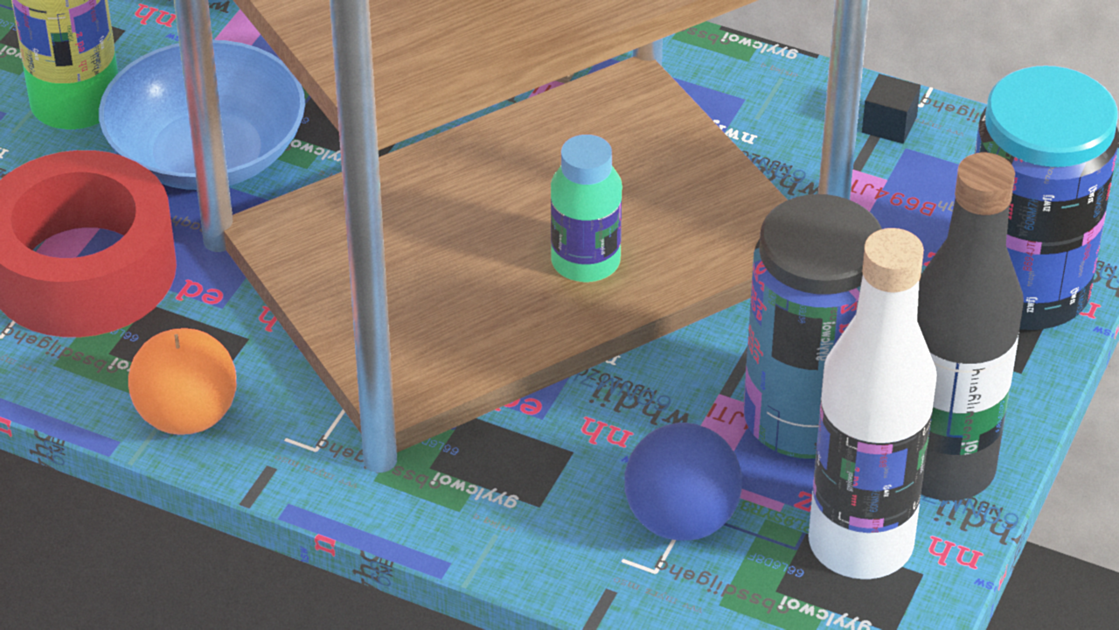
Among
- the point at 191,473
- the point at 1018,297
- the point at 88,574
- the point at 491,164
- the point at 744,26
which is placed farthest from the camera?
the point at 88,574

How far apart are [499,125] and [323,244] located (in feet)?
0.503

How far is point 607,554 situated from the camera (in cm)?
166.0

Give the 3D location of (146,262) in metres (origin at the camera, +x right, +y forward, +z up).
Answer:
(-0.250, 1.766, 0.032)

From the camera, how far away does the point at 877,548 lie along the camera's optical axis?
162.8cm

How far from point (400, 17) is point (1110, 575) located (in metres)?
1.193

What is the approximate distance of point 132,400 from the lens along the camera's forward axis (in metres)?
1.707

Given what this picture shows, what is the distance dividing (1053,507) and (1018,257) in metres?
0.852

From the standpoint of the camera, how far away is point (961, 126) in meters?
1.911

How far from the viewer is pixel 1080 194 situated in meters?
1.698

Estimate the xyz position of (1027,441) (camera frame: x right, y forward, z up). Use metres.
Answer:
(0.275, 1.719, -0.074)

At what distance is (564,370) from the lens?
1.749m

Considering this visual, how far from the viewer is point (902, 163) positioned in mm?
1887

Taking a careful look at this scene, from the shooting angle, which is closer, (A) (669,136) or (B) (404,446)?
(B) (404,446)

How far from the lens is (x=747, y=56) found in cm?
196.0

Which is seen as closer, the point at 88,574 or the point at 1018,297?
the point at 1018,297

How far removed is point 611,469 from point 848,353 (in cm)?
21.2

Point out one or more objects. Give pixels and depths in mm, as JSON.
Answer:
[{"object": "bottle", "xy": [970, 332], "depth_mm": 1588}, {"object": "jar", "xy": [1052, 183], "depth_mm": 1687}]
